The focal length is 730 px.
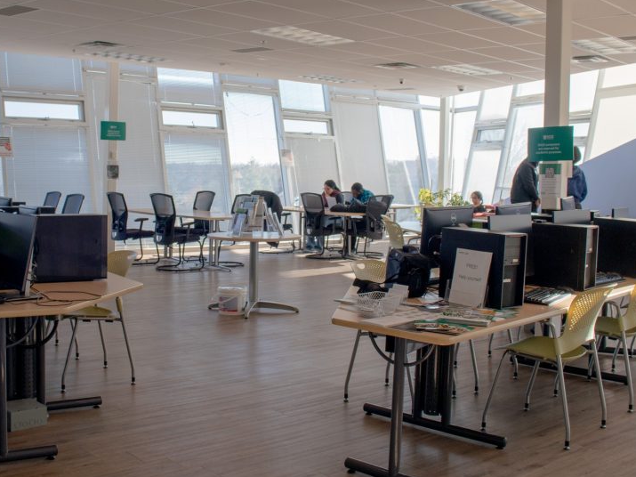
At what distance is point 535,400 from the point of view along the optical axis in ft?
15.9

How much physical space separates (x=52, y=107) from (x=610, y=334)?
10193 millimetres

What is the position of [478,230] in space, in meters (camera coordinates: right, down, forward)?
(0.85, -0.04, 3.94)

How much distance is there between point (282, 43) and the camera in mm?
8980

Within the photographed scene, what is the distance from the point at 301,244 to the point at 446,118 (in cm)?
399

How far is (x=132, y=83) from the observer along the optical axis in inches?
516

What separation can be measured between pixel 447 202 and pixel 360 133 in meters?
2.81

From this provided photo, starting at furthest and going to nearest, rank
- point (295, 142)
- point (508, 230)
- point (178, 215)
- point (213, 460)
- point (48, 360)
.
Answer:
1. point (295, 142)
2. point (178, 215)
3. point (48, 360)
4. point (508, 230)
5. point (213, 460)

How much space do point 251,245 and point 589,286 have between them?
3.62 m

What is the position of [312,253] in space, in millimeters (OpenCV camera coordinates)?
(-98, 259, 12991)

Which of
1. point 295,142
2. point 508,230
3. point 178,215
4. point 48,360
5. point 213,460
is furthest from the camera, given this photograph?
point 295,142

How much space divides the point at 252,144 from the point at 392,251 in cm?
1073

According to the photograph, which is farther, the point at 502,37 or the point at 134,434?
the point at 502,37

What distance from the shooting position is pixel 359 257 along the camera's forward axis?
1245cm

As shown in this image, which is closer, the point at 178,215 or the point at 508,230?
the point at 508,230

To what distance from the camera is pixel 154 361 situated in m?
5.47

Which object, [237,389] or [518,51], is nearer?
[237,389]

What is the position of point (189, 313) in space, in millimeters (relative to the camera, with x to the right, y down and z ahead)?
(-1294, 759, 7365)

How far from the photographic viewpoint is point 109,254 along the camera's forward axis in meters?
5.20

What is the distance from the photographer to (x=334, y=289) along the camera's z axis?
30.1ft

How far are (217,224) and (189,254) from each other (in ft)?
5.79

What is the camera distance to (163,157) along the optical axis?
1329cm

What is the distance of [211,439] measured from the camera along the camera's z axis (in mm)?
3930
